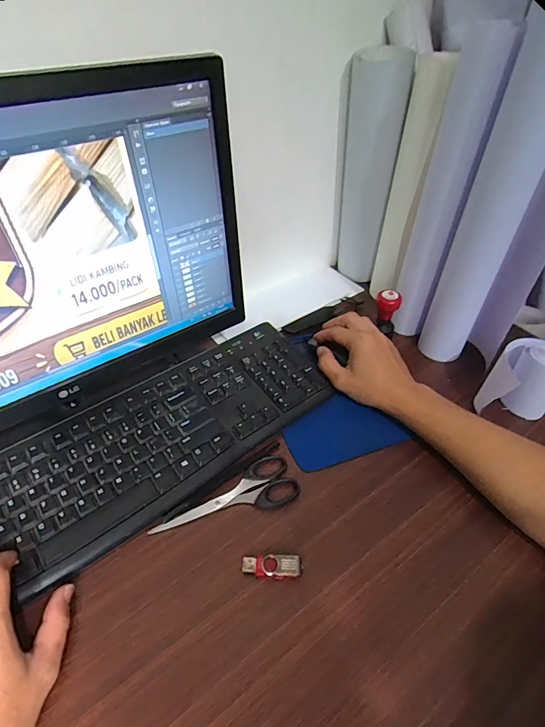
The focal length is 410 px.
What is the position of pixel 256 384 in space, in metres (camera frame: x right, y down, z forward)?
(-0.020, 0.026, 0.511)

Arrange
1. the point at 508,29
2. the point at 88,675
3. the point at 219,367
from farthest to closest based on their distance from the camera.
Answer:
the point at 219,367 > the point at 508,29 > the point at 88,675

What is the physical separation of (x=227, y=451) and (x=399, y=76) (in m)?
0.493

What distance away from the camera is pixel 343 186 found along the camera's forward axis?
2.088 feet

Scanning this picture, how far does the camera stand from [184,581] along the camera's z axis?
370 millimetres

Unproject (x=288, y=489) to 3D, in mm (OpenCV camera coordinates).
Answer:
(17, 135, 436)

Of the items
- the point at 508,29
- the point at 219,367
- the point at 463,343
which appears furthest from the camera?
the point at 463,343

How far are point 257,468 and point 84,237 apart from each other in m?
0.283

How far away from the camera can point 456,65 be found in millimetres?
417

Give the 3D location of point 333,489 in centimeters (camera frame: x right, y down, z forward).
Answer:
(6.6, 13.5, 44.1)

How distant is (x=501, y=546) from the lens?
40.4cm

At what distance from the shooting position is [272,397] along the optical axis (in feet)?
1.643

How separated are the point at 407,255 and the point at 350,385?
0.690 ft

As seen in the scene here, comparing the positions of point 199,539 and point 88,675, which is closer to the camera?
point 88,675

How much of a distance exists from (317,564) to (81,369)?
0.302m

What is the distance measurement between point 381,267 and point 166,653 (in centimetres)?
57.4

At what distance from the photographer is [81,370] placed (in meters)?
0.421

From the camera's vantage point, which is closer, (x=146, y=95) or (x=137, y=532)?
(x=146, y=95)

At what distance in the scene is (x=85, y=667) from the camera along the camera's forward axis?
32.5 cm

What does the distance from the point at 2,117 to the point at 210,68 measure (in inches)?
6.45

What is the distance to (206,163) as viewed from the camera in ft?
1.266

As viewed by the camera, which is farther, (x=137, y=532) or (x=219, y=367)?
(x=219, y=367)

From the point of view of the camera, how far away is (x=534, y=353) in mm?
470
